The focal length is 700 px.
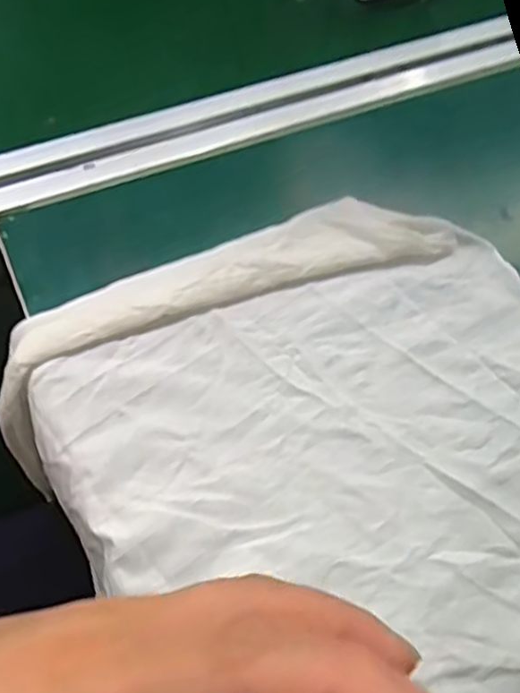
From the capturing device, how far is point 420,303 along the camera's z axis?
0.37 metres

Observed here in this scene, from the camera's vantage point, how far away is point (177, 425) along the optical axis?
0.33m

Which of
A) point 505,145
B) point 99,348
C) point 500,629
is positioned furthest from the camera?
point 505,145

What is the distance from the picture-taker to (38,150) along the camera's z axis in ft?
1.27

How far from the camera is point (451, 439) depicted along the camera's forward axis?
339 mm

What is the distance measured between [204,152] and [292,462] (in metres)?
0.19

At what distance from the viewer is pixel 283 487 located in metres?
0.32

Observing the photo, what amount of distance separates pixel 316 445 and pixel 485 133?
3.862ft

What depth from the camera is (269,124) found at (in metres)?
0.42

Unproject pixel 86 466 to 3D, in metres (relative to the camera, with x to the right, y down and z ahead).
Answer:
(-0.079, 0.054, 0.314)

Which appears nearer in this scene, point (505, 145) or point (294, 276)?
point (294, 276)

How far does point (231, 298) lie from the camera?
35.5 centimetres

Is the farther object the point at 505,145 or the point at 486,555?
the point at 505,145

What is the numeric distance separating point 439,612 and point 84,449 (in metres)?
0.17

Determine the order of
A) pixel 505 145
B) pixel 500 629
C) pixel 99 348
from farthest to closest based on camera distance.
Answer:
1. pixel 505 145
2. pixel 99 348
3. pixel 500 629

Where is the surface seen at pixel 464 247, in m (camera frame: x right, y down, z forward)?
(0.114, -0.055, 0.389)

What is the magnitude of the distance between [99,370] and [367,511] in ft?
0.46

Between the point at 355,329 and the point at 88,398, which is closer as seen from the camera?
the point at 88,398

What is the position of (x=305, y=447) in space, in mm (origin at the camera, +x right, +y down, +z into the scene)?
(21, 46, 328)

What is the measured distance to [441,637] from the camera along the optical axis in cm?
29.9

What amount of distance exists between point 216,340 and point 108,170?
125 mm

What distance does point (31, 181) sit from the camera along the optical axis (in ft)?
1.24

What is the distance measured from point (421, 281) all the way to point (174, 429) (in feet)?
0.51
